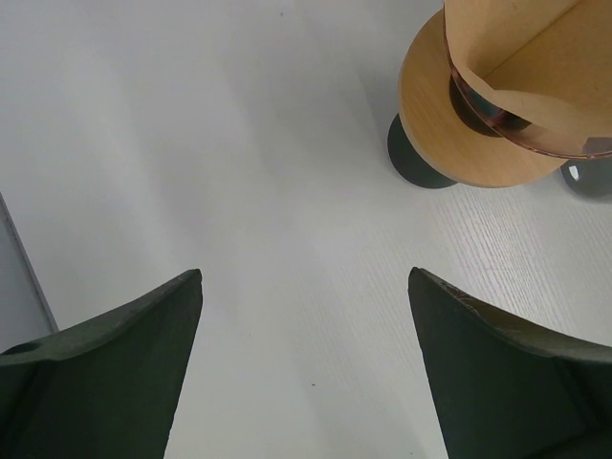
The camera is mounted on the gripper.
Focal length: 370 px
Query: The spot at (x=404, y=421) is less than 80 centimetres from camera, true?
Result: yes
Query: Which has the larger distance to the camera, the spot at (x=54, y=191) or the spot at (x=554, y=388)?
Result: spot at (x=54, y=191)
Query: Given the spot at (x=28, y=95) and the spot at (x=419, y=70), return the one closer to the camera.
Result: spot at (x=419, y=70)
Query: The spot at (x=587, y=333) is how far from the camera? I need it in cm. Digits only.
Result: 36.2
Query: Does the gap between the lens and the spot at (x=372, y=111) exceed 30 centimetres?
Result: yes
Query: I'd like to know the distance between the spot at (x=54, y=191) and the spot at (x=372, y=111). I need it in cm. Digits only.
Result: 33.3
